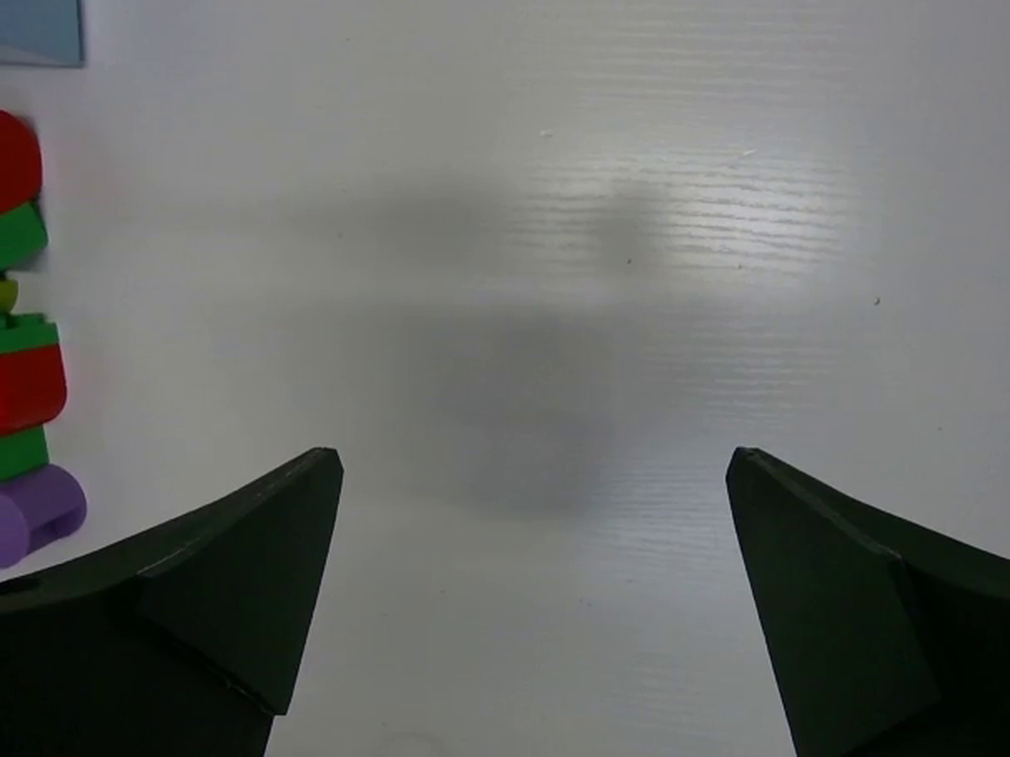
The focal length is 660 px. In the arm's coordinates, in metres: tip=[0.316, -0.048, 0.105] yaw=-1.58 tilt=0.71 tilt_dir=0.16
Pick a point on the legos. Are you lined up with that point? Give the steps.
Legos: at (25, 398)
Spot straight below the gripper: (577, 371)
Gap right in the image ≈ -0.236 m
Gap up in the image ≈ -0.012 m
Image right, in the arm's axes = (cos(yaw), sin(yaw)) = (cos(-1.58), sin(-1.58)) = (-0.009, -1.000)
Image up, in the arm's axes = (-sin(yaw), cos(yaw)) = (1.000, -0.009)
Move = gap right × image right + gap up × image up = -0.236 × (-0.009, -1.000) + (-0.012) × (1.000, -0.009) = (-0.010, 0.236) m
Target = tip + move = (0.316, -0.048) + (-0.010, 0.236) = (0.306, 0.188) m
Length of the move = √((-0.010)² + 0.236²) = 0.236 m
Lined up (within 0.02 m)? 0.236 ≥ 0.02, so no
